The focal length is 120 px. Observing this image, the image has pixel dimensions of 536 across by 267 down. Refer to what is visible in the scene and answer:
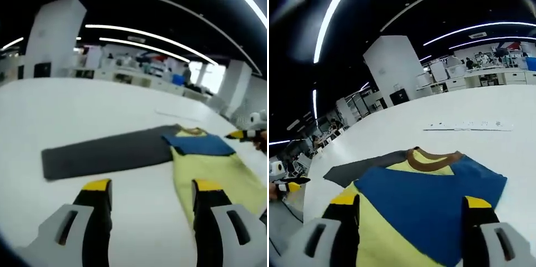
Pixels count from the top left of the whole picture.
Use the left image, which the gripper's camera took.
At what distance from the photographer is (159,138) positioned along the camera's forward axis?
0.356m

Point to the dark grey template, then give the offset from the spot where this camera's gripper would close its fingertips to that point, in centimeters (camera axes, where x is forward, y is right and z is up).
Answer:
(107, 155), offset (13.4, -7.5, -0.3)

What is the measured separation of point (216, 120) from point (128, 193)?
86.6cm

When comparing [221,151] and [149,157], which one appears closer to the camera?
[149,157]

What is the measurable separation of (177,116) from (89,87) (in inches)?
23.05

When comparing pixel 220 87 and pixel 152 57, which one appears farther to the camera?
pixel 152 57

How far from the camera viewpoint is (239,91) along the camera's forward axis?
261.6 centimetres

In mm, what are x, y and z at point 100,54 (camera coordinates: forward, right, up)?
(1861, -699, 1493)

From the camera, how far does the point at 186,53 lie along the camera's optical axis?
4.590 meters

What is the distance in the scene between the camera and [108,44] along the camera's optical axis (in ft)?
14.585

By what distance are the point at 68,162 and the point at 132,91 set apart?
0.718 m

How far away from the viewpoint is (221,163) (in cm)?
29.4

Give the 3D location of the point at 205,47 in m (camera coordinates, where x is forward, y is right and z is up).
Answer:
(3.174, 2.740, 3.553)

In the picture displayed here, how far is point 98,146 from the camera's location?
280 millimetres

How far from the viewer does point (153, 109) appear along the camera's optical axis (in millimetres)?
572

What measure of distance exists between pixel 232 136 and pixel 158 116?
32.3 cm

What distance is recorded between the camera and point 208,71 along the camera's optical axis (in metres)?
4.184

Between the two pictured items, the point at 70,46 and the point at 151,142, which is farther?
the point at 70,46

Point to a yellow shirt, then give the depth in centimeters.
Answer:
(213, 172), 25.4 centimeters
